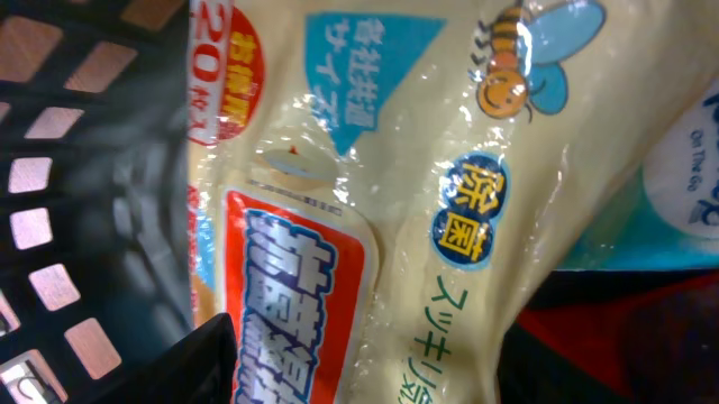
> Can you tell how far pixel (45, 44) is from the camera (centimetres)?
About 10.5 centimetres.
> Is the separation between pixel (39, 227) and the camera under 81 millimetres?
no
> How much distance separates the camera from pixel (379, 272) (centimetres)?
It's roughly 7.9 centimetres from the lens.
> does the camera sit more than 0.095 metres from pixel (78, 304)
yes
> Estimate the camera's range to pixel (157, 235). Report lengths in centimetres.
That's 16.8 centimetres.
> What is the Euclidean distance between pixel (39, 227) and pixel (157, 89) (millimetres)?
roughly 84 millimetres
